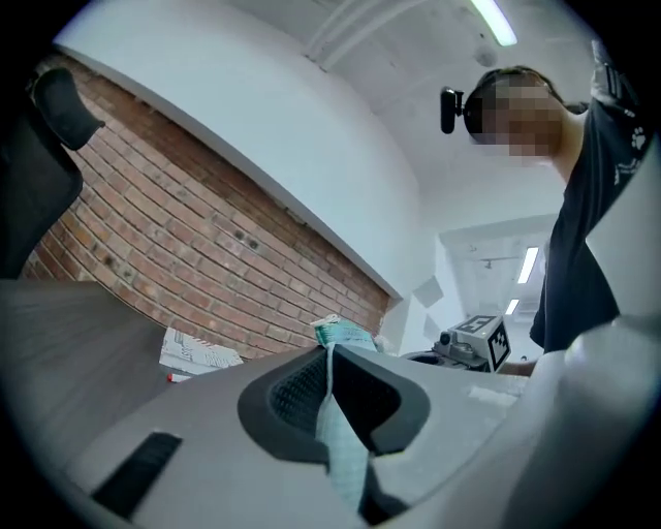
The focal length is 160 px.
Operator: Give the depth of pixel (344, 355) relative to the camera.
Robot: Pixel (344, 355) appears at a camera distance of 9.0 centimeters.
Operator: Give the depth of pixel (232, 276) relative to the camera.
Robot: Pixel (232, 276) appears at a camera distance of 55.9 centimeters.
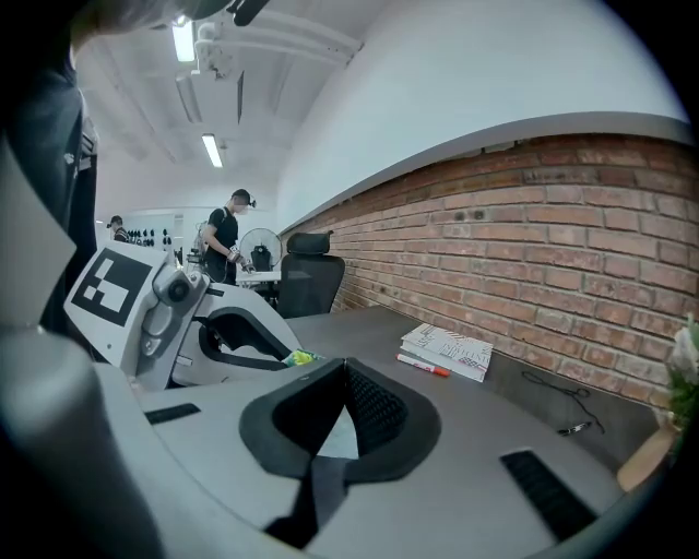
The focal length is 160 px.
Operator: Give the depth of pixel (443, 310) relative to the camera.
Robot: Pixel (443, 310) appears at a camera distance of 59.3 centimeters.
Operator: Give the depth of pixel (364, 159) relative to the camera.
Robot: Pixel (364, 159) appears at a camera distance of 78.0 centimeters.
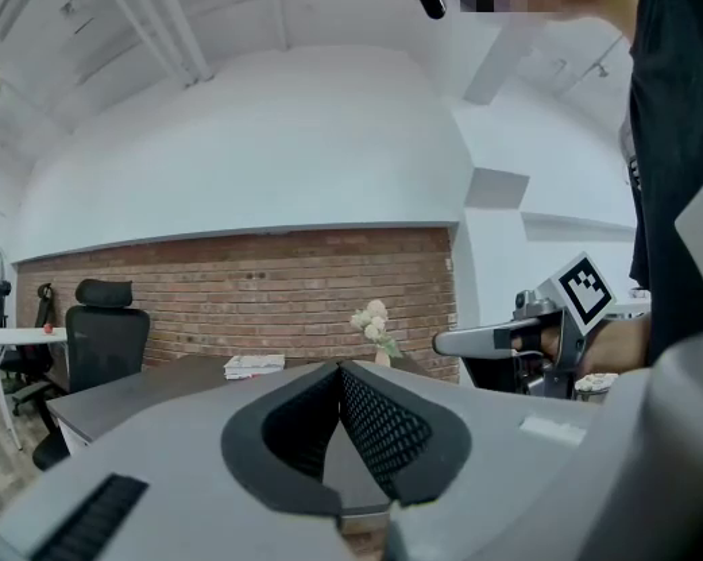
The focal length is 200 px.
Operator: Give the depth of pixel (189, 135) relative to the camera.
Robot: Pixel (189, 135) appears at a camera distance of 92.8 centimeters.
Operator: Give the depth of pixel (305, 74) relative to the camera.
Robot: Pixel (305, 74) appears at a camera distance of 101.8 centimeters.
